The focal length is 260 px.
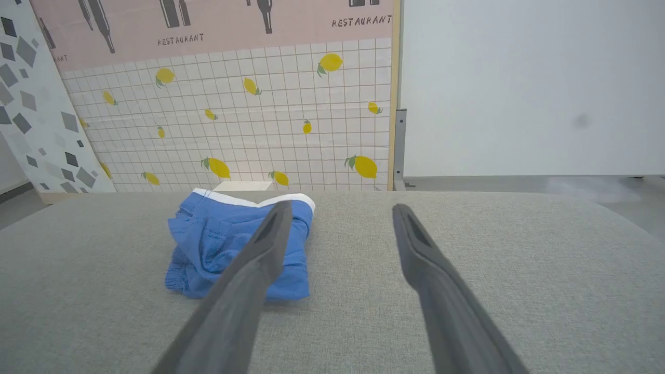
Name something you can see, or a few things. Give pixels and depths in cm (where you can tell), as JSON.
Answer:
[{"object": "white box", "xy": [241, 185]}, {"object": "blue shorts", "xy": [218, 244], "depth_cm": 23.7}, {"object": "lemon-print panel", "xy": [234, 129], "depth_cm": 95.7}, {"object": "grey padded table", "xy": [493, 270], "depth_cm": 26.0}, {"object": "plain white wall", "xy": [520, 88], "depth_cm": 88.9}]

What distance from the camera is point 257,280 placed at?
7.6 cm

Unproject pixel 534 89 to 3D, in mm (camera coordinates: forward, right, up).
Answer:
(883, 713, 338)

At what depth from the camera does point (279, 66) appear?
833mm

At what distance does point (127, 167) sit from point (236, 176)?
523 mm

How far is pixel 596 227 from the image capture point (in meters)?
0.32

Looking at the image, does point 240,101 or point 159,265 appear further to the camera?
point 240,101

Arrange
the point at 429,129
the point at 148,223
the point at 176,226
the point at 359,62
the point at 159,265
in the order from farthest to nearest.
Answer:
1. the point at 429,129
2. the point at 359,62
3. the point at 148,223
4. the point at 159,265
5. the point at 176,226

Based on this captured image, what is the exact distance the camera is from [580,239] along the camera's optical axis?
30.0 centimetres

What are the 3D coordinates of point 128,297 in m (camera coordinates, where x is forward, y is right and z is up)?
(0.261, -0.212, -0.118)

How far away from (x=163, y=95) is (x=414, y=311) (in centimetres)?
108.6

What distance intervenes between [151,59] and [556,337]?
1.20 metres

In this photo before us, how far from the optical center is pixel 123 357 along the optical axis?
206mm

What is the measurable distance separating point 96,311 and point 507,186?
1.27m

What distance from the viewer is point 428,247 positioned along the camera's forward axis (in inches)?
3.23

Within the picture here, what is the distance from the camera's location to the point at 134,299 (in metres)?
0.26

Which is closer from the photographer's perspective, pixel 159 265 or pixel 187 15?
pixel 159 265

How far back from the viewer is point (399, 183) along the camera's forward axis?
1027 mm
